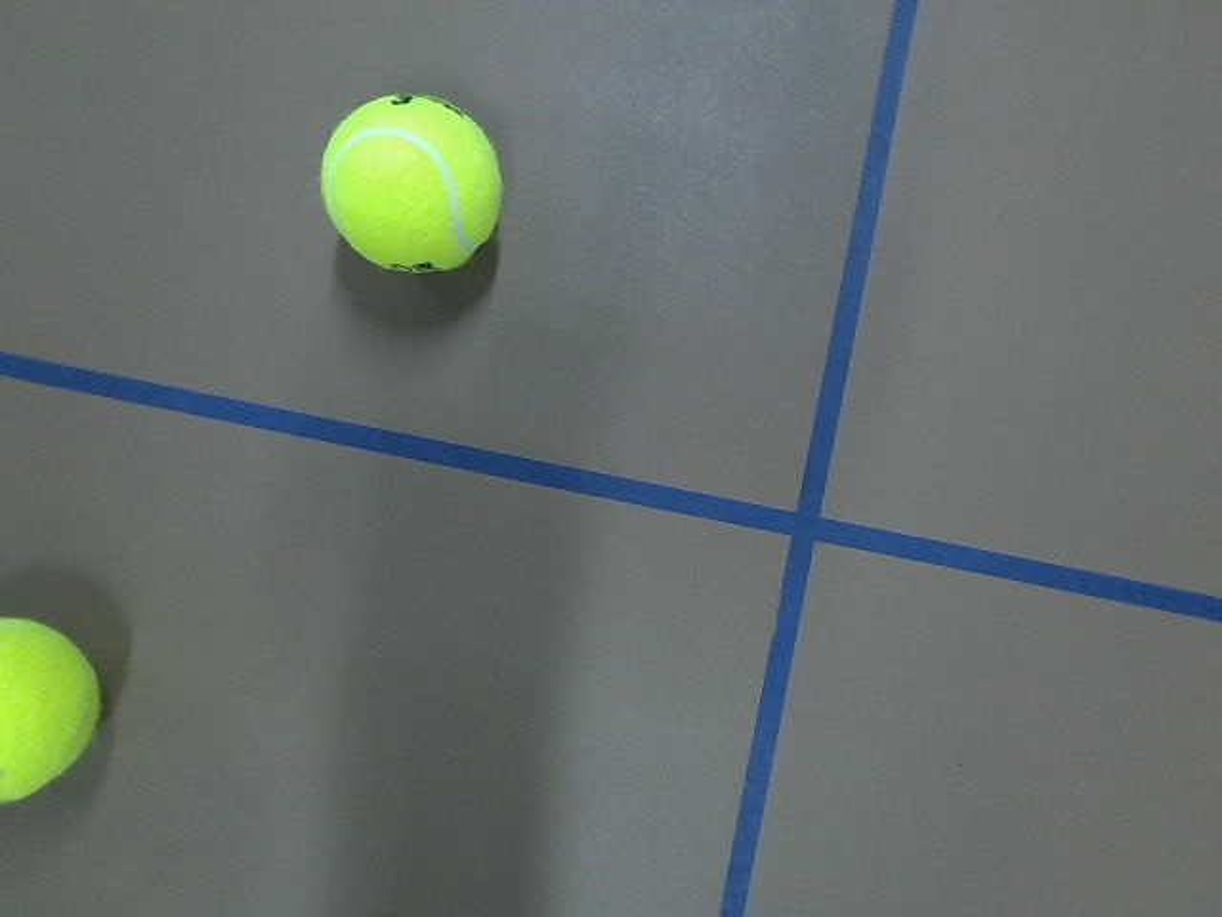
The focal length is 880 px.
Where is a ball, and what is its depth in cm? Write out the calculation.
Pixel: (409, 180)
Edge pixels: (321, 184), (501, 184)
Size in the image = 501 - 321 = 180 px
True size: about 6.7 cm
Distance = focal length * true size / size in the image = 880 * 6.7 / 180 = 32.8 cm
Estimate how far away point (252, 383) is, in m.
0.380
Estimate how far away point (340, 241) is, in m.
0.383
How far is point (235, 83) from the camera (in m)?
0.387
